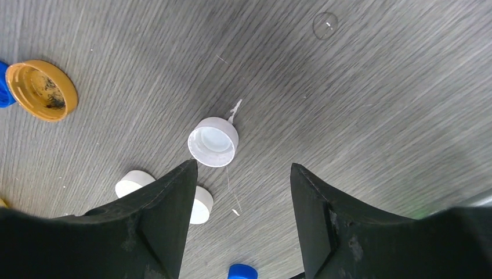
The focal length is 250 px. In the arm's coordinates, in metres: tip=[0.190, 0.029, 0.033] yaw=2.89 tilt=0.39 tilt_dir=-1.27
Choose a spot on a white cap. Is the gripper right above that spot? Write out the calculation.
White cap: pixel (214, 138)
Spot straight below the gripper: (250, 145)
Error right in the image ≈ -0.023 m
Error up in the image ≈ 0.008 m
Image right, in the arm's axes = (cos(yaw), sin(yaw)) = (cos(2.89), sin(2.89)) = (-0.969, 0.249)
Image up, in the arm's axes = (-sin(yaw), cos(yaw)) = (-0.249, -0.969)
Move = error right × image right + error up × image up = -0.023 × (-0.969, 0.249) + 0.008 × (-0.249, -0.969) = (0.020, -0.013) m
Target = tip + move = (0.190, 0.029) + (0.020, -0.013) = (0.210, 0.016) m
Length of the move = √(0.020² + (-0.013)²) = 0.024 m
Lined up (within 0.02 m)? 0.024 ≥ 0.02, so no
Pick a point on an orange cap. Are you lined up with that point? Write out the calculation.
Orange cap: pixel (42, 87)
Spot straight below the gripper: (250, 145)
Error right in the image ≈ -0.148 m
Error up in the image ≈ 0.032 m
Image right, in the arm's axes = (cos(yaw), sin(yaw)) = (cos(2.89), sin(2.89)) = (-0.969, 0.249)
Image up, in the arm's axes = (-sin(yaw), cos(yaw)) = (-0.249, -0.969)
Move = error right × image right + error up × image up = -0.148 × (-0.969, 0.249) + 0.032 × (-0.249, -0.969) = (0.135, -0.068) m
Target = tip + move = (0.190, 0.029) + (0.135, -0.068) = (0.325, -0.039) m
Length of the move = √(0.135² + (-0.068)²) = 0.151 m
Lined up (within 0.02 m)? 0.151 ≥ 0.02, so no
